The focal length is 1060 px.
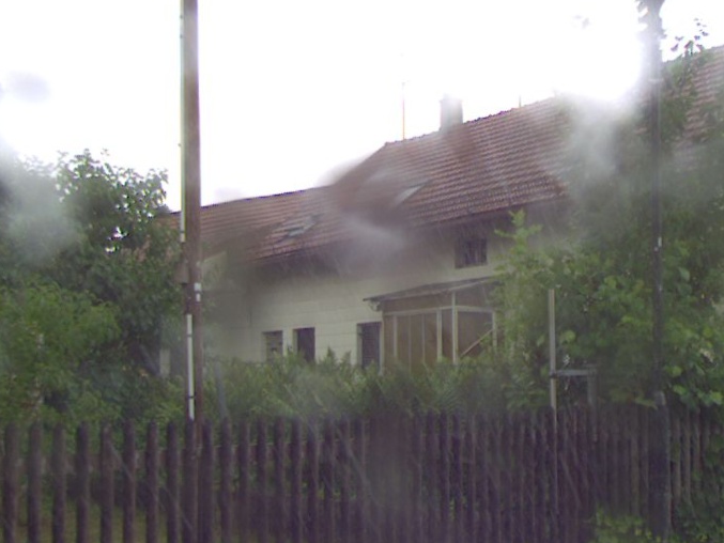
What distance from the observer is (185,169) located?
8.68m

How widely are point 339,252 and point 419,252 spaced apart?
9.03ft

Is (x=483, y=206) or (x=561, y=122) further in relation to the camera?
(x=483, y=206)

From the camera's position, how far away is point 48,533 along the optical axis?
7614mm

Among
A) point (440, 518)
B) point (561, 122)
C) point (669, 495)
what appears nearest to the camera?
point (669, 495)

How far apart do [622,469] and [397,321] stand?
12.8 meters

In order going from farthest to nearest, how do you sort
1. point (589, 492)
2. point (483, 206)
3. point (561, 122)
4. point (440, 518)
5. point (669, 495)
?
1. point (483, 206)
2. point (561, 122)
3. point (440, 518)
4. point (669, 495)
5. point (589, 492)

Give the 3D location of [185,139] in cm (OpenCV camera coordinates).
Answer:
(-142, -102, 870)

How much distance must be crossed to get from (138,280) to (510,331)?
18.4 feet

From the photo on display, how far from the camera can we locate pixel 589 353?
7.33m

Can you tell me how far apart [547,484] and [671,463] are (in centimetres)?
84

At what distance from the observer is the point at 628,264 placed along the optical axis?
8.30 metres

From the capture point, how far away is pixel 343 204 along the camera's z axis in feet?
81.3

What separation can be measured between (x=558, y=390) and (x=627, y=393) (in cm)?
97

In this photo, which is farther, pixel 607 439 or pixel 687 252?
pixel 687 252

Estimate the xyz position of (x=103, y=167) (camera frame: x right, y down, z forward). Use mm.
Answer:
(-2939, -1139, 12298)

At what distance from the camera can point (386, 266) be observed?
21823mm

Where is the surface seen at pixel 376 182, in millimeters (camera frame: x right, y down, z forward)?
(366, -2007, 25126)

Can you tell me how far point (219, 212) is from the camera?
99.4 feet

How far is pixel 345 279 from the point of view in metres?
22.9

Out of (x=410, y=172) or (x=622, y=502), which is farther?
(x=410, y=172)

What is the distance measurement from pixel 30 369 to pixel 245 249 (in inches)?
701

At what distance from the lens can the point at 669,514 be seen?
6.73m
